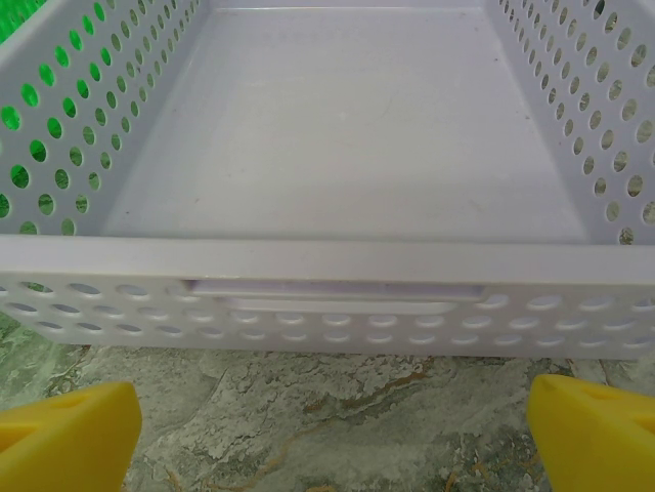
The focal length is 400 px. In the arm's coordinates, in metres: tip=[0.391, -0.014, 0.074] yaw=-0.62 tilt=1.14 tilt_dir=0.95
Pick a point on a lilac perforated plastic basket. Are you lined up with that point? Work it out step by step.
Lilac perforated plastic basket: pixel (328, 260)
Going straight down, the gripper lands at: (336, 455)
Offset right in the picture: about 0.000 m
Offset up in the picture: about 0.022 m
Picture right, in the arm's axes = (cos(yaw), sin(yaw)) = (cos(-0.62), sin(-0.62)) = (0.814, -0.581)
Picture up, in the arm's axes = (-sin(yaw), cos(yaw)) = (0.581, 0.814)
Move = offset right * picture right + offset up * picture up = 0.000 * (0.814, -0.581) + 0.022 * (0.581, 0.814) = (0.013, 0.018) m
Target = tip + move = (0.391, -0.014) + (0.013, 0.018) = (0.404, 0.004) m
Length of the move = sqrt(0.013^2 + 0.018^2) = 0.022 m
Lined up (within 0.02 m)? 0.022 >= 0.02, so no
